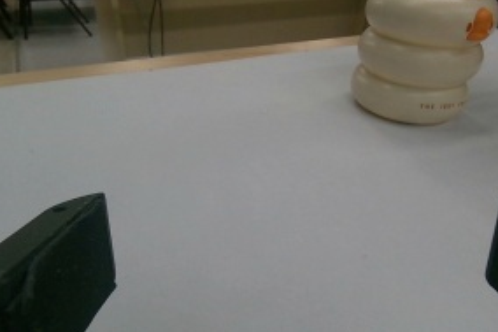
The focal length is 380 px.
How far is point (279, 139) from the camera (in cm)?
30.1
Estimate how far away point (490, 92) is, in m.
0.411
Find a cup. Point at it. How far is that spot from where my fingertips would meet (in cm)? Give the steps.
Where the fingertips would meet: at (293, 207), depth ≈ 11.2 cm
Cup: at (418, 64), depth ≈ 29.7 cm
Ahead = object depth − fingertip depth = 29.7 − 11.2 = 18.5 cm
Right of the fingertips ≈ 11.4 cm
Down from the fingertips ≈ -10.9 cm
Total distance = √(ahead² + right² + down²) = √(18.5² + 11.4² + (-10.9)²) = 24.3 cm
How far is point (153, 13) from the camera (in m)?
1.401
